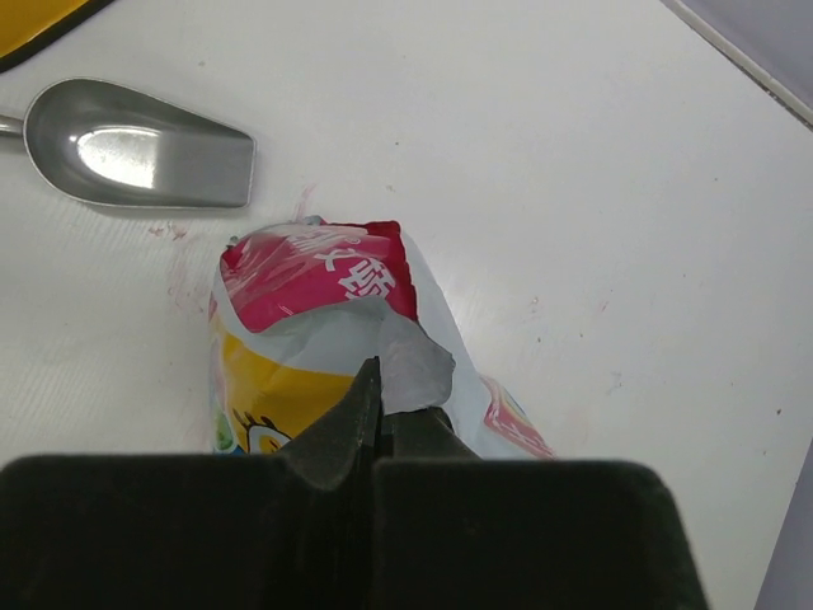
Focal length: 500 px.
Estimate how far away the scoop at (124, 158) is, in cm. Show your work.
True size ≈ 8.0 cm
Opposite edges: (118, 205), (133, 91)
Size in pixels = √((133 - 118)² + (205 - 91)²) = 115 px
Distance from the camera = focal length × true size / size in pixels = 500 × 8.0 / 115 = 34.8 cm
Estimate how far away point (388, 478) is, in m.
0.034
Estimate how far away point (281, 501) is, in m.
0.040
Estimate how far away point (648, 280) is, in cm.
53.3
